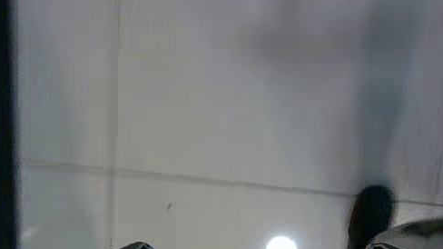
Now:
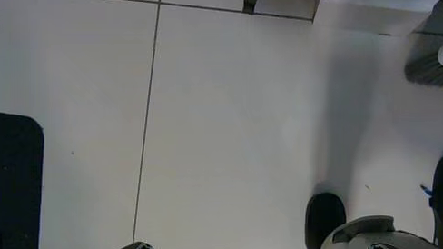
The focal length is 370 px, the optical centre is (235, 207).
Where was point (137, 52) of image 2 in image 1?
out of view
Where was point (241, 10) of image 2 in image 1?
out of view
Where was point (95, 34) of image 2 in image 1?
out of view
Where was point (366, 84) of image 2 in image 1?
out of view
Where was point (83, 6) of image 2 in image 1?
out of view
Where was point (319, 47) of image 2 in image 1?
out of view
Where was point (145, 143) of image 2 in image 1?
out of view
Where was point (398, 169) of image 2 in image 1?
out of view
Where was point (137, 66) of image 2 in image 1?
out of view
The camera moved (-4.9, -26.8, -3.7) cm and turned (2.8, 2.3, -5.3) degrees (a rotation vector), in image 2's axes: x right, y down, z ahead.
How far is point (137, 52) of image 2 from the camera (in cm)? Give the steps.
Match in image 1: out of view, so can't triangulate
Depth by eye: about 61.7 cm
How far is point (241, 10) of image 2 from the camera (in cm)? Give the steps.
Match in image 1: out of view, so can't triangulate
Depth by eye: about 58.9 cm
